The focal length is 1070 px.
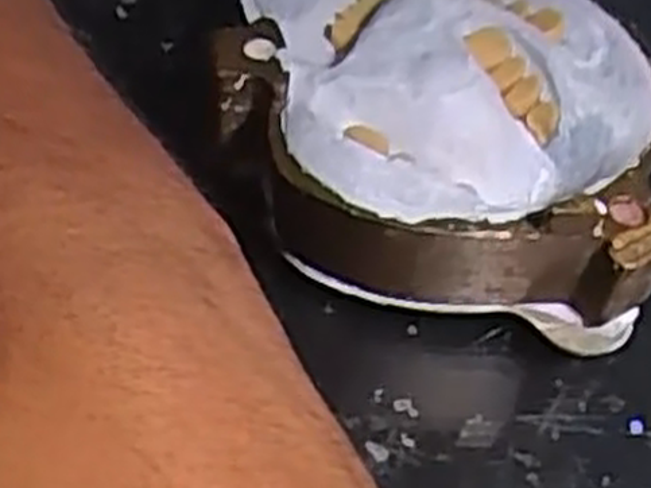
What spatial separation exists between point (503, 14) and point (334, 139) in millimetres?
61

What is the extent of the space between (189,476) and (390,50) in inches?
5.07

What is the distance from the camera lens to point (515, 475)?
0.212 m

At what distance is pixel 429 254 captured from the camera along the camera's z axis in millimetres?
213

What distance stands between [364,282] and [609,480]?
6.0cm

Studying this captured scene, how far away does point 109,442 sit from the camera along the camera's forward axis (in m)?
0.130

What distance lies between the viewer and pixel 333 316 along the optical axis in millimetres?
233

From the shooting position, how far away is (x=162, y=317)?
0.145m

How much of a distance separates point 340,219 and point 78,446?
0.093 metres

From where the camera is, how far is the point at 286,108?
0.227 metres

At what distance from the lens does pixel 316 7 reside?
252 millimetres

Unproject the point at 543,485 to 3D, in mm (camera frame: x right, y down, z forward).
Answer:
(40, 46, 210)

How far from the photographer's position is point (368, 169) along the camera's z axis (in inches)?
8.46

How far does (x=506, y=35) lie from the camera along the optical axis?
245 mm

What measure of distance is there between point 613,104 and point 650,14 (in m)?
0.078

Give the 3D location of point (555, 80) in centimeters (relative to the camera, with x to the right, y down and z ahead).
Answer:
(4.8, -3.5, 24.0)

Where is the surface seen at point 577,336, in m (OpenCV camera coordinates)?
(0.050, 0.019, 0.227)
